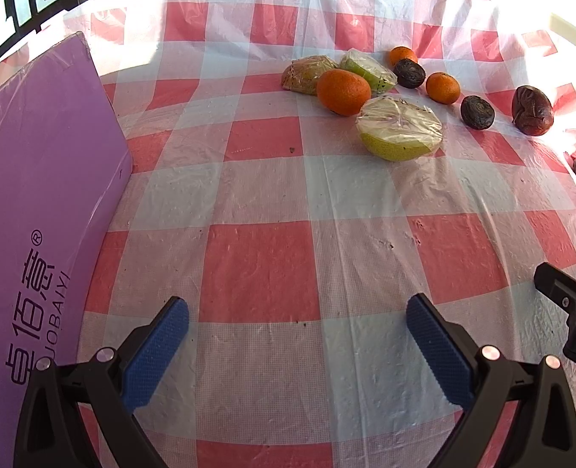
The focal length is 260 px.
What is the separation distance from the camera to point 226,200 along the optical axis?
6.14 inches

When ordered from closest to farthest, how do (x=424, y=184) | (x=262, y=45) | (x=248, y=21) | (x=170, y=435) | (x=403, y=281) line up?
(x=170, y=435), (x=403, y=281), (x=424, y=184), (x=248, y=21), (x=262, y=45)

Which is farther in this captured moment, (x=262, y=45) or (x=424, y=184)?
(x=262, y=45)

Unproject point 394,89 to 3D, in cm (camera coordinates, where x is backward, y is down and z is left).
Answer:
(-24.5, -16.3, -11.9)

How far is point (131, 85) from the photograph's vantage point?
0.812 feet

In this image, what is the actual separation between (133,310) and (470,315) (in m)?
0.175

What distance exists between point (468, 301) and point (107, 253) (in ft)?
0.692

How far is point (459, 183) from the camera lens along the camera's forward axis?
159mm

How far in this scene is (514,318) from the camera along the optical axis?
101mm

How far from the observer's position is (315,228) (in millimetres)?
141

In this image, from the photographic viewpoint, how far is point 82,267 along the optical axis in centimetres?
11.4

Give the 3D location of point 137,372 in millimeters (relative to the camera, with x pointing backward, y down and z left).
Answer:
(-64, 43, 47)

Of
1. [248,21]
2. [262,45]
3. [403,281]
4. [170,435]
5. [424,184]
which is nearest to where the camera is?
[170,435]

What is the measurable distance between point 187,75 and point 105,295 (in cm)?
27.3

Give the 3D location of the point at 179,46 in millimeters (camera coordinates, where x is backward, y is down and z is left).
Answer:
(-245, -232, 139)

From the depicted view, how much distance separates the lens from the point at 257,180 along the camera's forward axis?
0.165m

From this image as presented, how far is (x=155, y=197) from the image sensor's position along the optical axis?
162 mm

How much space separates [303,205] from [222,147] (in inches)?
3.32

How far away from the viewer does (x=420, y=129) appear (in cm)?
14.9

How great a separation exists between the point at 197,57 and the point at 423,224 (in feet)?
1.024

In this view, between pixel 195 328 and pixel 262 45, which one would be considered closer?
pixel 195 328

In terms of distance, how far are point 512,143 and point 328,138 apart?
0.216m

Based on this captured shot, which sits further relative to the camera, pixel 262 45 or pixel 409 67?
pixel 262 45
